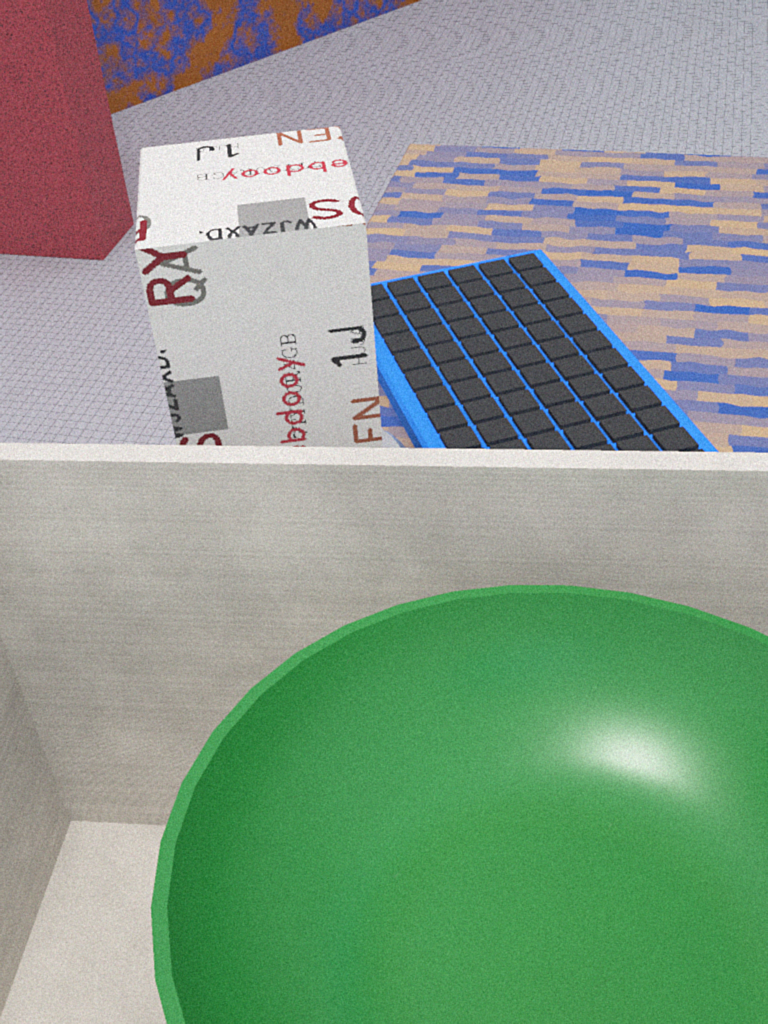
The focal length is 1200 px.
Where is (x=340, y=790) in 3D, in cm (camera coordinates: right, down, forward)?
(-1.0, 6.4, 27.6)

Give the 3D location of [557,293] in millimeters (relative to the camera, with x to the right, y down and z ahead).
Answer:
(98, -124, 682)

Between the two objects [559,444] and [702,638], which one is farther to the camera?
[559,444]

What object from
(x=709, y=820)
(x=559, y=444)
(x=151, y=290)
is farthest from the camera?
(x=559, y=444)

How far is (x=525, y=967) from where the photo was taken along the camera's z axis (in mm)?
253

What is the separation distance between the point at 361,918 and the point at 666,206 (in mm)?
636

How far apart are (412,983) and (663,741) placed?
0.283ft

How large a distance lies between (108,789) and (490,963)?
210 millimetres

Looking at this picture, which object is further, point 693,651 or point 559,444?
point 559,444

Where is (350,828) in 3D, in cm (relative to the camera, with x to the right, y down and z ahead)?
(-0.8, 7.2, 27.3)

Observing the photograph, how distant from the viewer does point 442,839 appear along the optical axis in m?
0.278

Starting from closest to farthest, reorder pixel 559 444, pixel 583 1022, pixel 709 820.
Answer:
pixel 583 1022 < pixel 709 820 < pixel 559 444

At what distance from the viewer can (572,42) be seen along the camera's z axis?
3317 mm

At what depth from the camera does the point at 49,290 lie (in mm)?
2411

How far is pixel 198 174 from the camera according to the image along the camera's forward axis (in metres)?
0.371

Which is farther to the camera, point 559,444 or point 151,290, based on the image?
point 559,444

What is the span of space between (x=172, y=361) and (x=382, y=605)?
3.81 inches

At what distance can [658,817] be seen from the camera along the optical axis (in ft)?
0.933

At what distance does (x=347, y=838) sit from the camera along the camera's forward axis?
27.1 centimetres

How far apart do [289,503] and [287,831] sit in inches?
3.89

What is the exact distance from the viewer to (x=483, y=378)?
0.626 metres

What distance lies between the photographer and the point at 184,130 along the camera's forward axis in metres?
3.004

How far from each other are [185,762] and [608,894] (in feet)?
0.607
